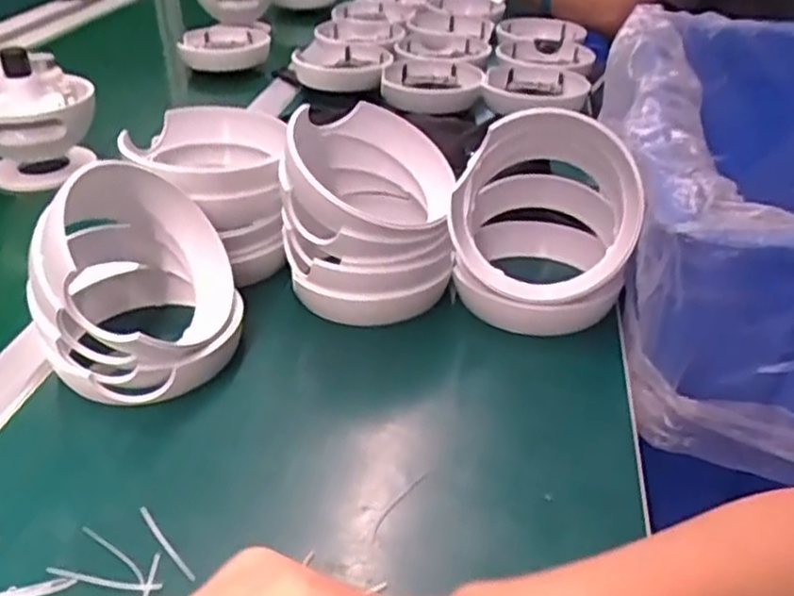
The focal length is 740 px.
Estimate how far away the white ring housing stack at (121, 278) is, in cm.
43.0
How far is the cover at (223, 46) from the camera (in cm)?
97.3
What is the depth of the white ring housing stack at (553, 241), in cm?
48.7
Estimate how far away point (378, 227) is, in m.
0.447
